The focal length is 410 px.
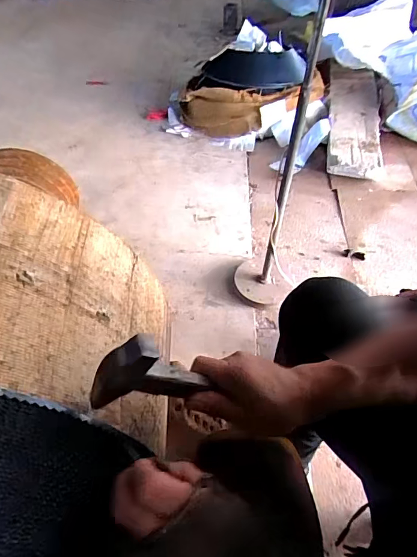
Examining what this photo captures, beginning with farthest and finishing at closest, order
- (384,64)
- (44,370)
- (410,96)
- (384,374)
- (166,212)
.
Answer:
1. (384,64)
2. (410,96)
3. (166,212)
4. (384,374)
5. (44,370)

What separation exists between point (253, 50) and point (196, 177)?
0.573 metres

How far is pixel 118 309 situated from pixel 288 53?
1.536 m

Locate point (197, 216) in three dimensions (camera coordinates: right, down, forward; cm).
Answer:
(-3.7, -20.7, 136.8)

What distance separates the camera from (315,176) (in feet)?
4.878

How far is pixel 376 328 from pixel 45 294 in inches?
18.71

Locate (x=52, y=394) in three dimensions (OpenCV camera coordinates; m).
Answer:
(-0.130, 0.097, 0.343)

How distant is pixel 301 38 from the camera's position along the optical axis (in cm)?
222.2

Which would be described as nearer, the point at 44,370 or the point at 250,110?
the point at 44,370

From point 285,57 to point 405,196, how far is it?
724 mm

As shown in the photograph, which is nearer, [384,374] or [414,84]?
[384,374]

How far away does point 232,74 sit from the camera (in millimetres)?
1554

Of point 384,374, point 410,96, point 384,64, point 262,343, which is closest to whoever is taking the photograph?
point 384,374

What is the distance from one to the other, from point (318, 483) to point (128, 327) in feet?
2.015

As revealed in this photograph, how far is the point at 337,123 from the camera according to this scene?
1518 millimetres

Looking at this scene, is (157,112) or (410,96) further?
(157,112)

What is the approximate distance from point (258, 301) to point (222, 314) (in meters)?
0.105

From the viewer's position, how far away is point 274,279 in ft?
3.740

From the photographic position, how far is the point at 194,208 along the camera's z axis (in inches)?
54.70

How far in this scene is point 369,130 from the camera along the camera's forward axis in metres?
1.499

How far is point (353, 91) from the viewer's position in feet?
5.495

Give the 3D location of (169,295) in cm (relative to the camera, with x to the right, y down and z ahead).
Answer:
(-10.9, 4.8, 115.4)

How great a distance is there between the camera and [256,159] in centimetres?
156.6
